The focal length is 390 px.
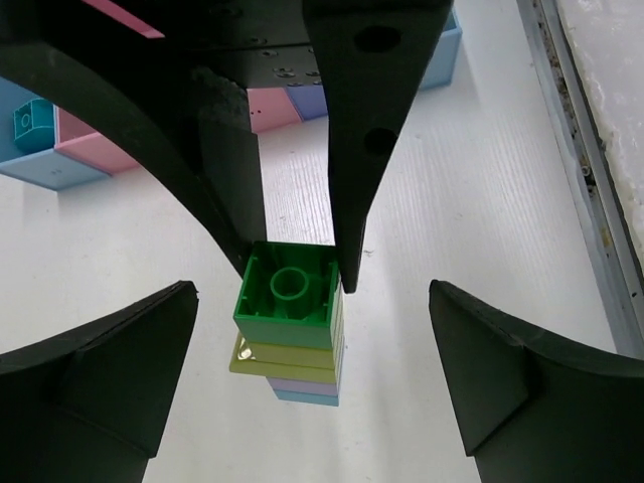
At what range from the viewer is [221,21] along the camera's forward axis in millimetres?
90

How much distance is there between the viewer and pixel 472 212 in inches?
13.84

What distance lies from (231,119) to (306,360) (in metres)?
0.09

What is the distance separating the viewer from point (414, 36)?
0.07 meters

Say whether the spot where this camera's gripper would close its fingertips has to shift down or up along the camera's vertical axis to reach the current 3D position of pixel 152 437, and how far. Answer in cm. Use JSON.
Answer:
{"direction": "down", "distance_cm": 4.0}

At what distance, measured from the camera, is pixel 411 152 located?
37.2cm

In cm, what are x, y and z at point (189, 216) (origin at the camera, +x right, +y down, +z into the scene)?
(-14.0, -3.1, 40.7)

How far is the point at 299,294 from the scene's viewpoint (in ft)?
0.43

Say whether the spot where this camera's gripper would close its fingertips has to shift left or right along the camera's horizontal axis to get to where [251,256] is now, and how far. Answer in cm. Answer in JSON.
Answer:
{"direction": "left", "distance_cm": 2.1}

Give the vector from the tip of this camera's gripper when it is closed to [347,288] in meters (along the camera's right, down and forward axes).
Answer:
(0.014, -0.001, 0.000)

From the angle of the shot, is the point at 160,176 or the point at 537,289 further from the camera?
the point at 537,289

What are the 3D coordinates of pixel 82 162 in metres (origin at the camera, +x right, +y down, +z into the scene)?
(-0.247, -0.086, 0.396)

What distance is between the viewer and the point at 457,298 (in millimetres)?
121

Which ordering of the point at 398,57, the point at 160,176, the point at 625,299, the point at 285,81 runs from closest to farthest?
the point at 398,57
the point at 160,176
the point at 285,81
the point at 625,299

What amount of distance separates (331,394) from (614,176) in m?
0.31

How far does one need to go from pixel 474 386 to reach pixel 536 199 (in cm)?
28.8

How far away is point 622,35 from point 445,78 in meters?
0.15

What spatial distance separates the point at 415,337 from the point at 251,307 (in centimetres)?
24.0

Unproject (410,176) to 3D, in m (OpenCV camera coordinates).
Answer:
(0.080, -0.066, 0.368)

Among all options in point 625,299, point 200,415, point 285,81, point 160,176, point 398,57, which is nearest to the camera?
point 398,57

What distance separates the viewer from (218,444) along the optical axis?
0.36 m

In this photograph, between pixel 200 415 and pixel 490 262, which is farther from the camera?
pixel 200 415

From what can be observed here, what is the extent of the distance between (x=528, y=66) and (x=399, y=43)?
36.9 cm

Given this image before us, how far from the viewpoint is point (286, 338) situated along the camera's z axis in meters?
0.14

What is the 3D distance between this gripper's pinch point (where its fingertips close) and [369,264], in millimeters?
218

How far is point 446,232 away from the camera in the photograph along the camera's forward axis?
1.159ft

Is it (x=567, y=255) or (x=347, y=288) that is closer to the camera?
(x=347, y=288)
